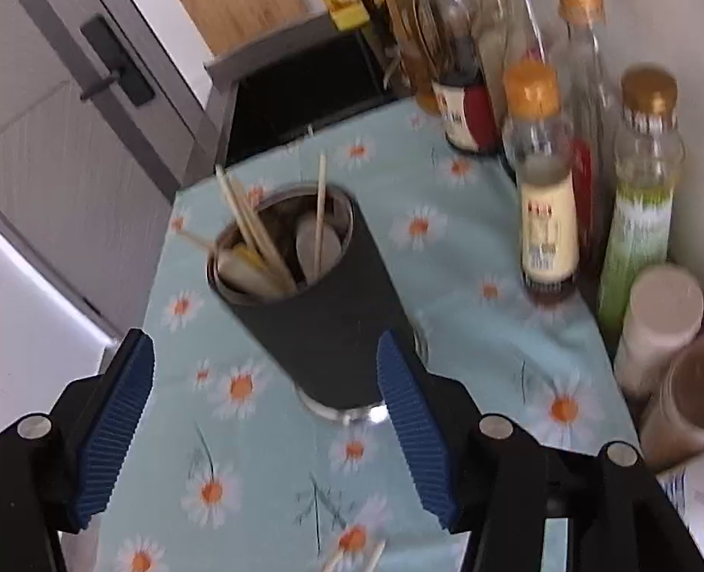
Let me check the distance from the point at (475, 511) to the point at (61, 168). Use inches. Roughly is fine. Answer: 58 inches
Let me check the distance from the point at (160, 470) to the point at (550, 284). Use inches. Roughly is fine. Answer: 15 inches
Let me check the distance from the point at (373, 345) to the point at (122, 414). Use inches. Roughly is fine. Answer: 9 inches
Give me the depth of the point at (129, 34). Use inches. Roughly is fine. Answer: 36 inches
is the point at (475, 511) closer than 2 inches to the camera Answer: no
